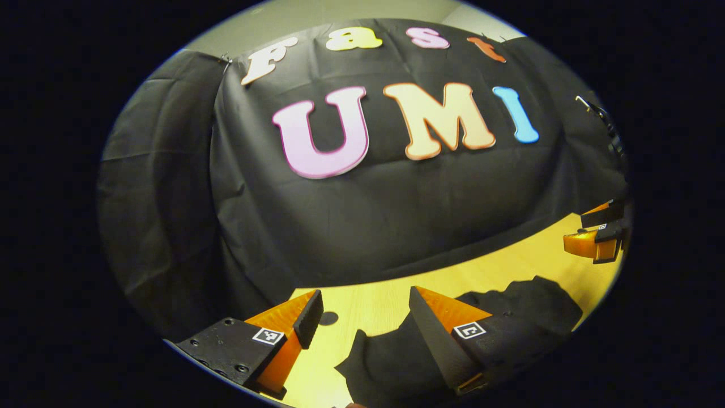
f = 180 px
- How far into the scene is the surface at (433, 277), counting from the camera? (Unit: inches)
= 15.1
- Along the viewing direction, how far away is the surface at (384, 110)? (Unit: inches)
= 16.9
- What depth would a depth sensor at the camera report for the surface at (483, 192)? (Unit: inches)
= 17.8
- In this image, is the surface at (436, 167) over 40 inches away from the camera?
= No
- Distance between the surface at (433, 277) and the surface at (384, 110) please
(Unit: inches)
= 20.1
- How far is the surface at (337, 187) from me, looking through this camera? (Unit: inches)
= 18.4
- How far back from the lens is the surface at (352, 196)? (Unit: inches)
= 18.3
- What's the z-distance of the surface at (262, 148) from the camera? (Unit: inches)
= 18.9
